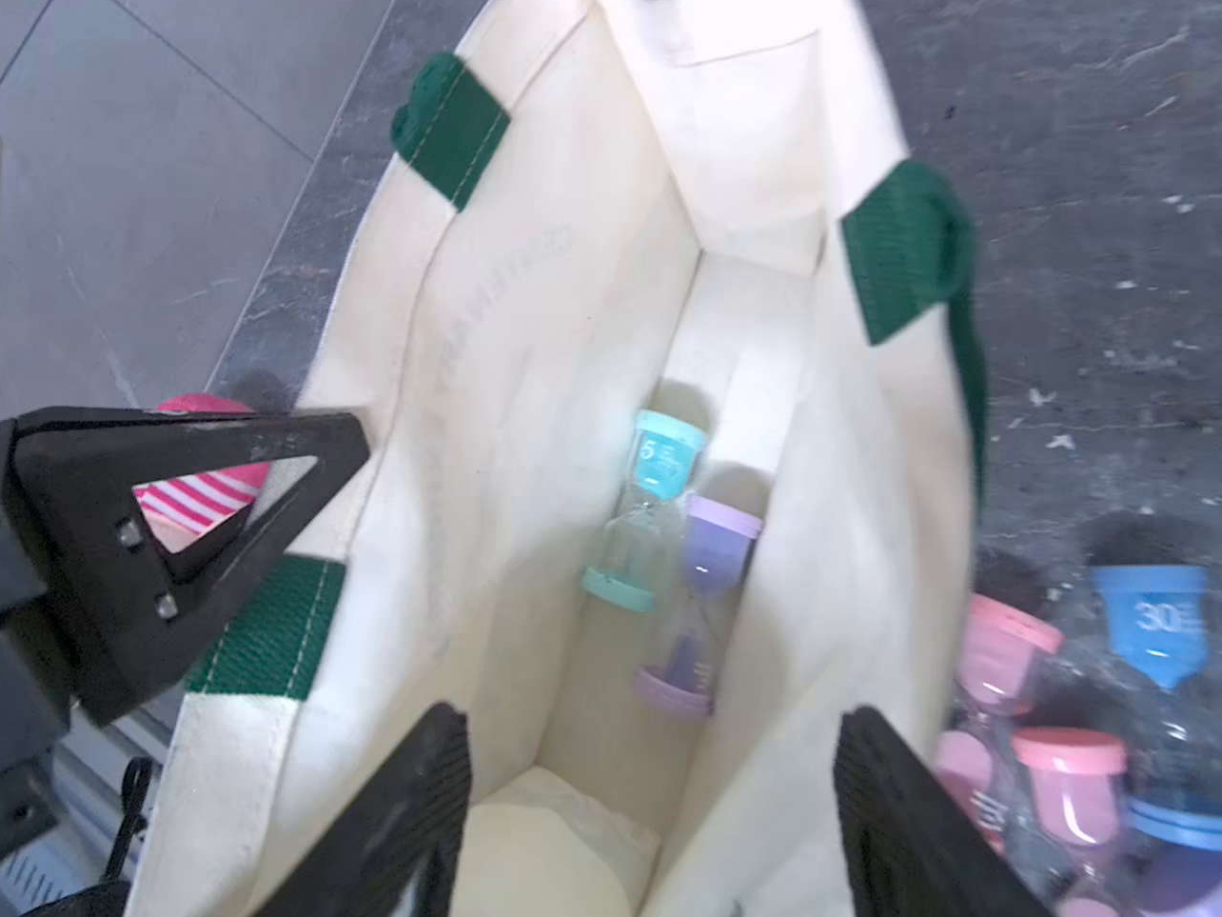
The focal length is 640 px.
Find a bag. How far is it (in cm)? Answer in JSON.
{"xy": [659, 226], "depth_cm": 34.2}
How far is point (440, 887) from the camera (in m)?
0.09
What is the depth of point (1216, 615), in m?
0.30
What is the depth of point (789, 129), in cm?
22.9
